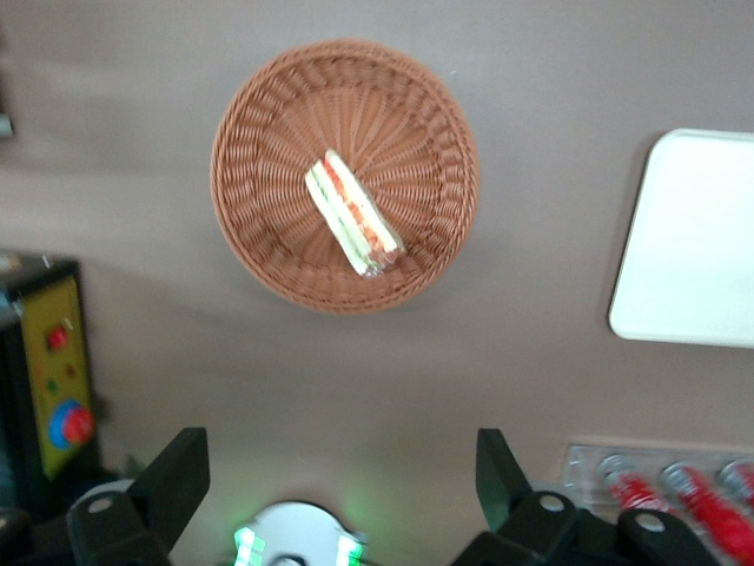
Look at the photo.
Side of the gripper the basket at (x=264, y=117) is on (as seen in the image): left
Given the location of the basket at (x=264, y=117), the move that brings the sandwich at (x=354, y=214) there in camera terms is 101 mm left, 112 mm up and 32 mm forward.
